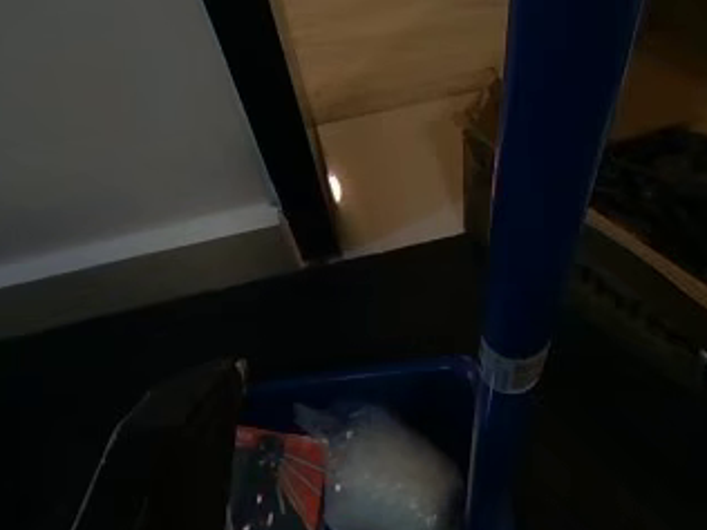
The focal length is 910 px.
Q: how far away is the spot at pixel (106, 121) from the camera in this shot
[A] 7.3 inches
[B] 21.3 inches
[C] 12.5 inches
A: [B] 21.3 inches
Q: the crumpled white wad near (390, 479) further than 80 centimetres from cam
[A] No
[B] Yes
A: [A] No
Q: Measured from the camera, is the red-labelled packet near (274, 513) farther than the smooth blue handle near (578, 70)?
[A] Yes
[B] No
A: [A] Yes
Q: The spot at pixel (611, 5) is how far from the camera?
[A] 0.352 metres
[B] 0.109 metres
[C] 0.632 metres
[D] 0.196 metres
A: [B] 0.109 metres
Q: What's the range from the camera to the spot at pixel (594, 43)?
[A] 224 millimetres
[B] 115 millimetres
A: [B] 115 millimetres
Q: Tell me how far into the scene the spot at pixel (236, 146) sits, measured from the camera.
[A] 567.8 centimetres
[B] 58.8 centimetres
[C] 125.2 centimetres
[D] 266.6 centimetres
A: [B] 58.8 centimetres
